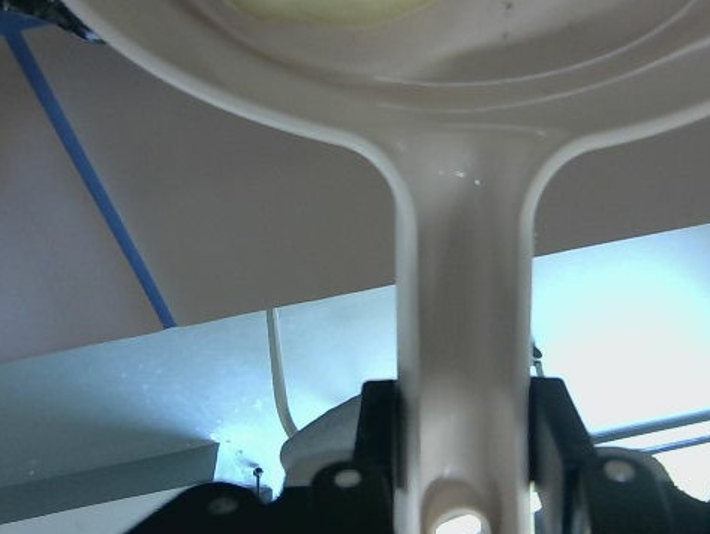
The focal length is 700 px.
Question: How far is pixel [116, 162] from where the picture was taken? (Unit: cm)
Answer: 45.9 cm

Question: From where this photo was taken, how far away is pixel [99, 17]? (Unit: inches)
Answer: 6.0 in

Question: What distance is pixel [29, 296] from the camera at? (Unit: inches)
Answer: 20.5 in

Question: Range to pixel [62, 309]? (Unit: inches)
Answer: 20.9 in

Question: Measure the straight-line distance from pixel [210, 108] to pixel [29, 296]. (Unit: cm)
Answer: 20.3 cm

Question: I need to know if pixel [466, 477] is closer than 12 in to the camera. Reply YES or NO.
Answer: YES

